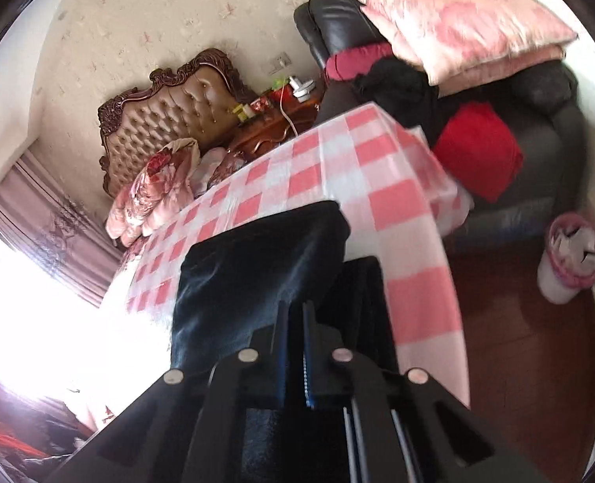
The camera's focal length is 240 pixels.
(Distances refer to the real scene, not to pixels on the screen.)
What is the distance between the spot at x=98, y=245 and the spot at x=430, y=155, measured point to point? 336.1 centimeters
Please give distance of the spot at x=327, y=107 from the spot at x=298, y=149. 47.1 centimeters
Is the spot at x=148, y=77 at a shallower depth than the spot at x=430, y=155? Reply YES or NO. NO
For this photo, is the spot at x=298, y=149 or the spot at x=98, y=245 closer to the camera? the spot at x=298, y=149
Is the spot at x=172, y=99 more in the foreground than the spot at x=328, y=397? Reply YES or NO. NO
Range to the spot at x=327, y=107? 76.7 centimeters
